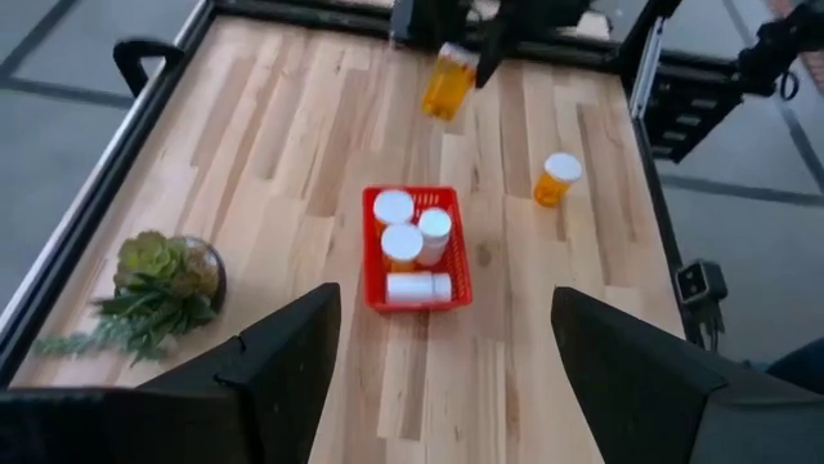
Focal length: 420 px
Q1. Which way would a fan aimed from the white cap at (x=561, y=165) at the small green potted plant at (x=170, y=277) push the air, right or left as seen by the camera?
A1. left

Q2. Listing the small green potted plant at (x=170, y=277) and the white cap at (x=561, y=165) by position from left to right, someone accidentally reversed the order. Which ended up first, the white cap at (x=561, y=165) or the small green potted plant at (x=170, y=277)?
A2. the white cap

